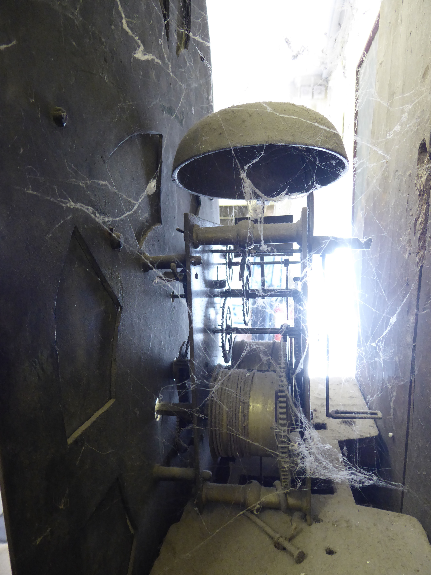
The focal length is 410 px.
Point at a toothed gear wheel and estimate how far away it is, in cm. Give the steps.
Location: (246, 291)
Opposite edges: (246, 325), (247, 259)
Apparent span = sqrt((247 - 246)^2 + (325 - 259)^2) = 66 px
True span: about 3.8 cm
Distance from the camera = focal length * true span / apparent span = 410 * 3.8 / 66 = 23.6 cm
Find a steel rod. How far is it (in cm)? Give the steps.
Location: (258, 330)
Opposite edges: (212, 330), (299, 332)
Apparent span = sqrt((299 - 212)^2 + (332 - 330)^2) = 87 px
True span: about 5.3 cm
Distance from the camera = focal length * true span / apparent span = 410 * 5.3 / 87 = 25.0 cm
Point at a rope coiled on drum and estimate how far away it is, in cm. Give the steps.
Location: (230, 413)
Opposite edges: (226, 456), (234, 369)
Apparent span = sqrt((234 - 226)^2 + (456 - 369)^2) = 87 px
True span: about 4.4 cm
Distance from the camera = focal length * true span / apparent span = 410 * 4.4 / 87 = 20.7 cm
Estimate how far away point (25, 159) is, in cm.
12.5
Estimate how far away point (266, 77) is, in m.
0.28
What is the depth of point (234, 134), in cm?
17.7
